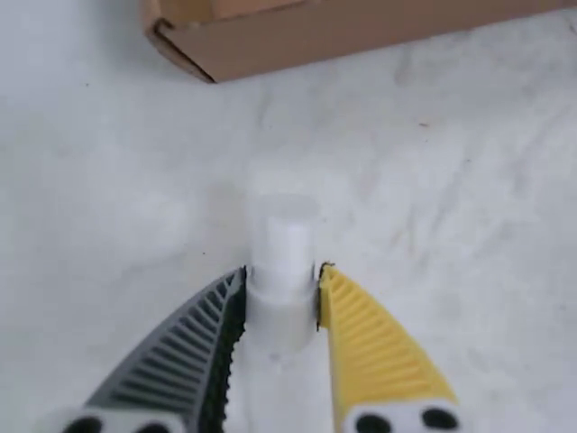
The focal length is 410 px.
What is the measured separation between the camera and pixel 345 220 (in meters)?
0.171

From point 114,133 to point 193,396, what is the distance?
0.463 feet

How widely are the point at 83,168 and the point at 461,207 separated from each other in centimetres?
16.6

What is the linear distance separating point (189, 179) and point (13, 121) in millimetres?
92

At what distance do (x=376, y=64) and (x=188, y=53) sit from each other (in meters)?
0.080

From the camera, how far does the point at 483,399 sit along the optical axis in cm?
16.4

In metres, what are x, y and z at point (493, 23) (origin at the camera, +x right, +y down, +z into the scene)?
(0.083, -0.079, 0.167)

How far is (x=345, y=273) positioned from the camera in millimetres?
170

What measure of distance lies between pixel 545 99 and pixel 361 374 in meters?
0.142

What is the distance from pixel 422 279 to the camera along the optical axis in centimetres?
16.6

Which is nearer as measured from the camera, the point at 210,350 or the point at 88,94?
the point at 210,350

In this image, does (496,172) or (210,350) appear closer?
(210,350)

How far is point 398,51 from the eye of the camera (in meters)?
0.174

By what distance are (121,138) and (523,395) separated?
201mm

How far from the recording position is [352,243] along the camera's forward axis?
170mm

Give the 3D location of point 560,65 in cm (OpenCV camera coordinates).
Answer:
(11.0, -6.2, 16.6)

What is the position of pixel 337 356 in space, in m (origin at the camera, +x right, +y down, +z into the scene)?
(0.012, 0.034, 0.099)

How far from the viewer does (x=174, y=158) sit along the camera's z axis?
0.590ft

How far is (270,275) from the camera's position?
12.5cm

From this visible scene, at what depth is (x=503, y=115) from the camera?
0.550ft
